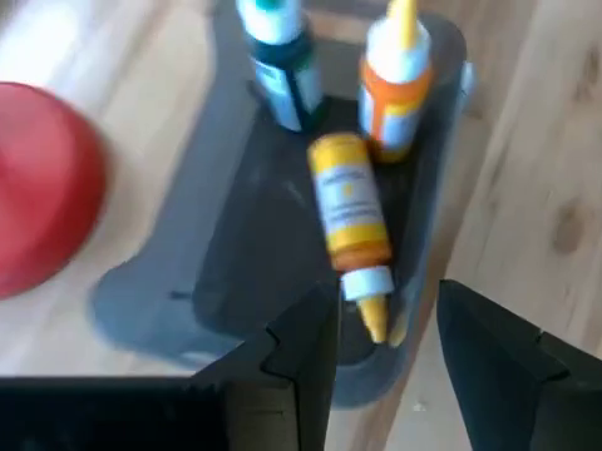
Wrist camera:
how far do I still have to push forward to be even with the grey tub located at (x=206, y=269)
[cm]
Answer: roughly 13.8 centimeters
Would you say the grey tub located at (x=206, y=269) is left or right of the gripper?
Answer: left
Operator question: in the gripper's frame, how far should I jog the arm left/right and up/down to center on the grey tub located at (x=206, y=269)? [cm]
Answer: 10.8 centimeters left, 5.8 centimeters down
